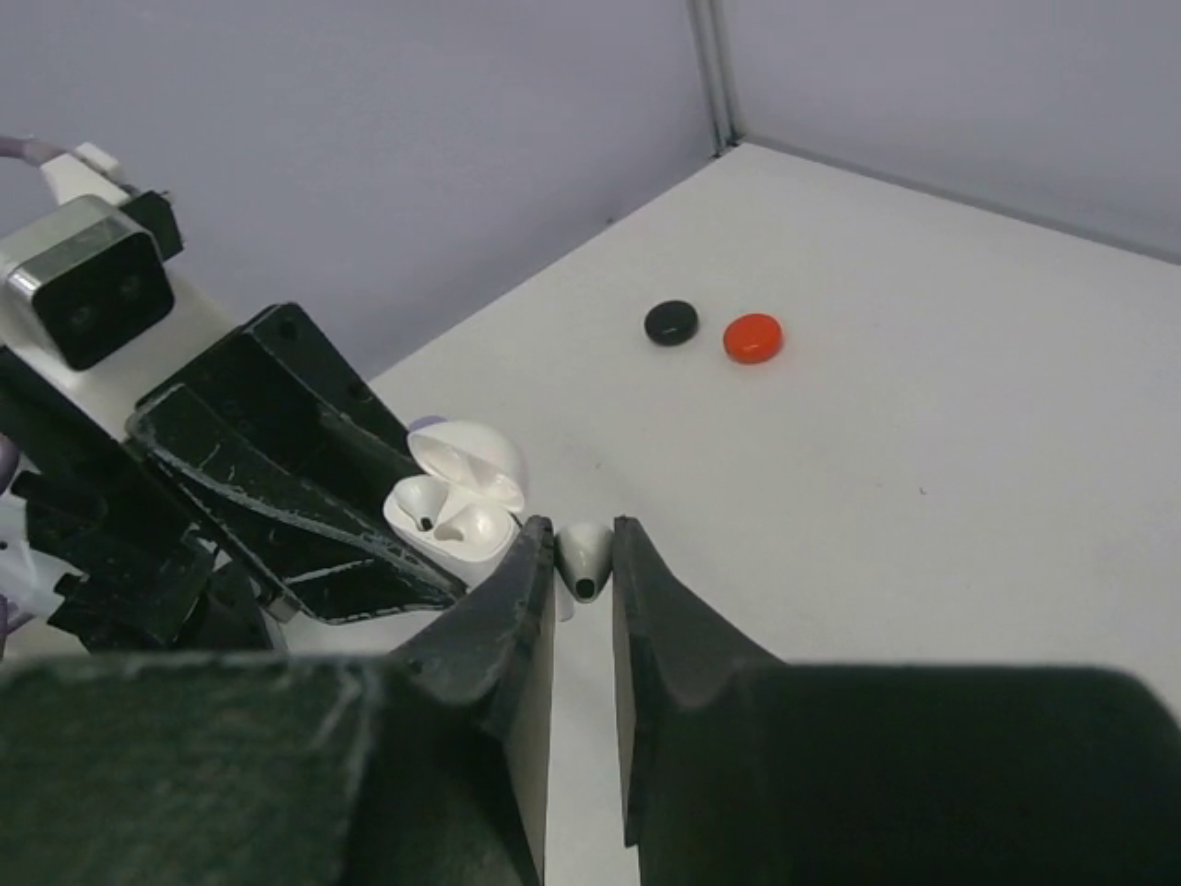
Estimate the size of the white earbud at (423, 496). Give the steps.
Physical span ≈ 1.4 cm
Edge pixels: (405, 514), (439, 481)
Span in the image = √((439 - 405)² + (514 - 481)²) = 47 px
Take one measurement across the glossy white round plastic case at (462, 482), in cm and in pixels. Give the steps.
Physical span ≈ 4.4 cm
Edge pixels: (435, 562), (483, 424)
Span in the image = √((483 - 435)² + (562 - 424)²) = 146 px
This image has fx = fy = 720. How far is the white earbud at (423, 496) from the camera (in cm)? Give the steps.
Depth = focal length × physical span / span in the image = 720 × 1.4 / 47 = 21.4 cm
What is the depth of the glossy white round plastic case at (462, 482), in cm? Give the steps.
Depth = focal length × physical span / span in the image = 720 × 4.4 / 146 = 21.7 cm
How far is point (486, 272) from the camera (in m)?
0.853
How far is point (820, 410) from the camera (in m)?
0.543
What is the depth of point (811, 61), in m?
0.752
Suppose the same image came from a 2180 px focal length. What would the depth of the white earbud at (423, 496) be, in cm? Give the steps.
Depth = focal length × physical span / span in the image = 2180 × 1.4 / 47 = 64.9 cm
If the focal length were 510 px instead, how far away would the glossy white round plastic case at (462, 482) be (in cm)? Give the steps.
Depth = focal length × physical span / span in the image = 510 × 4.4 / 146 = 15.4 cm
